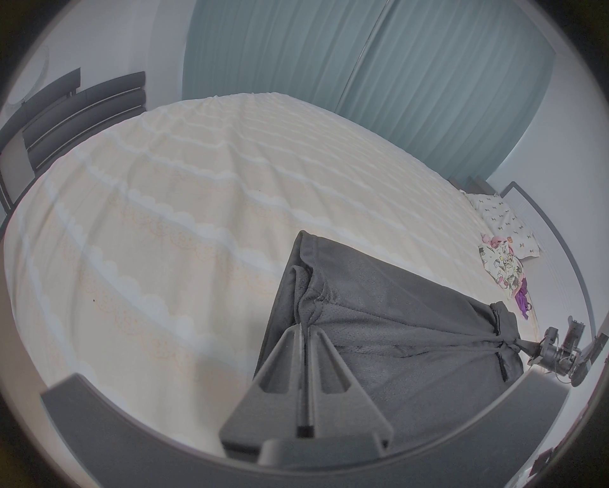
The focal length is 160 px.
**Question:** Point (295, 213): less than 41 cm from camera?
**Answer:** yes

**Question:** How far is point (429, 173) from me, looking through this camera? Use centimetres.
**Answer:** About 80.0 cm.

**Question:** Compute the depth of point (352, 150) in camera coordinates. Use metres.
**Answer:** 0.427 m.

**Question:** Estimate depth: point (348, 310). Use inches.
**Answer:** The camera is 5.0 in from point (348, 310).

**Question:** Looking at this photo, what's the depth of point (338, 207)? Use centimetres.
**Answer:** About 22.2 cm from the camera.

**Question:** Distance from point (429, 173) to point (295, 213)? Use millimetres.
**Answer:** Just about 1062 mm.

